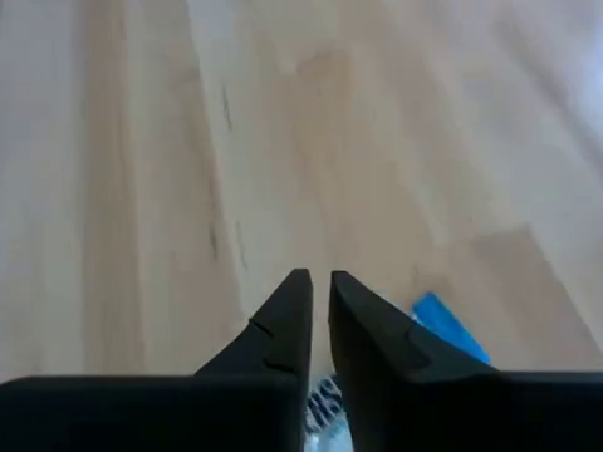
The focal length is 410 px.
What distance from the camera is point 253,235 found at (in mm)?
184

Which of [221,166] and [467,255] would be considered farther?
[221,166]

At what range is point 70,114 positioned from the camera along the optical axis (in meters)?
0.22

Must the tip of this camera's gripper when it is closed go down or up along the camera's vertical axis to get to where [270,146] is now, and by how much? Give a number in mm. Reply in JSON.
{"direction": "up", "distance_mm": 58}

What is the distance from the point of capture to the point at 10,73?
0.766ft

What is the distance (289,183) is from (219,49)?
0.319 ft

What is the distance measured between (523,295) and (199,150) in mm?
160

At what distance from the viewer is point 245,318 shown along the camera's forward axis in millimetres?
170

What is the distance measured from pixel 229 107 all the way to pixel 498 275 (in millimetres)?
151

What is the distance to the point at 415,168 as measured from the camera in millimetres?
193

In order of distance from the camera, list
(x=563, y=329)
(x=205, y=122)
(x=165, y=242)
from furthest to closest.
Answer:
(x=205, y=122) > (x=165, y=242) > (x=563, y=329)

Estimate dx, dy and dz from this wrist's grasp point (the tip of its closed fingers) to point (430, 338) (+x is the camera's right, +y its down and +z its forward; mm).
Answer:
(15, 1, -39)

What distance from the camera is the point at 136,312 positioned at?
174 millimetres

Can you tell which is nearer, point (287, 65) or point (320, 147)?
point (320, 147)

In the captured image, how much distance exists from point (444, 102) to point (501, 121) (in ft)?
0.09

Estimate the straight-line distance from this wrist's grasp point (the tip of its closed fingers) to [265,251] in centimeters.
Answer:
7.6

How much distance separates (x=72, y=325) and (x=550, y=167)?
22.5 cm

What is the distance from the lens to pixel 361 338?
76mm

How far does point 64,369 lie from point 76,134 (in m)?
0.12

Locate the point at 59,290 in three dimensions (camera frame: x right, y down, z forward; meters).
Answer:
(-0.109, 0.029, 0.179)

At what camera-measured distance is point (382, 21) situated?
23.0cm

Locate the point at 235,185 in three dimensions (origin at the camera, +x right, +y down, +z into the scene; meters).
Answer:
(-0.032, -0.020, 0.195)

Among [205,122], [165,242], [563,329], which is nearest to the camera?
[563,329]

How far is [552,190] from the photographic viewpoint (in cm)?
18.4

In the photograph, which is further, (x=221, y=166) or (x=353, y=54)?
(x=353, y=54)

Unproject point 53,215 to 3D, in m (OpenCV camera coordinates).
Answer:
(-0.121, -0.005, 0.195)

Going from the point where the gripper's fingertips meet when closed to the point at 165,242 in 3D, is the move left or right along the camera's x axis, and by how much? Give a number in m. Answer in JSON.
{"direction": "left", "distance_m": 0.070}
